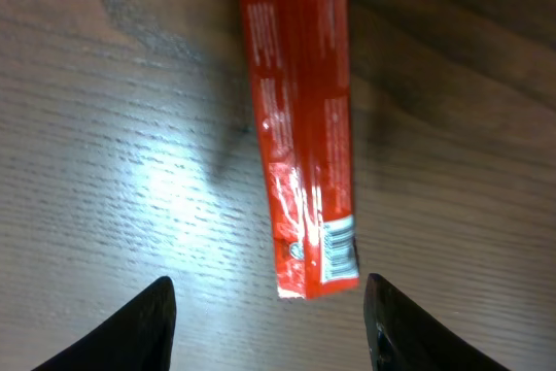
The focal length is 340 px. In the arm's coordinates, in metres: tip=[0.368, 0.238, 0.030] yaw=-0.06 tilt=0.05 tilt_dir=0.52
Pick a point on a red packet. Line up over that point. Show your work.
Red packet: at (294, 29)
Spot straight below the gripper: (261, 233)
Gap right in the image: about 0.009 m
Gap up in the image: about 0.073 m
Image right, in the arm's axes = (cos(yaw), sin(yaw)) = (cos(-0.06), sin(-0.06)) = (0.998, -0.060)
Image up, in the arm's axes = (-sin(yaw), cos(yaw)) = (0.060, 0.998)
Move = gap right * image right + gap up * image up = 0.009 * (0.998, -0.060) + 0.073 * (0.060, 0.998) = (0.013, 0.072) m
Target = tip + move = (0.368, 0.238) + (0.013, 0.072) = (0.381, 0.310) m
Length of the move = sqrt(0.013^2 + 0.072^2) = 0.073 m
Lined up already (within 0.02 m)? 0.073 >= 0.02, so no
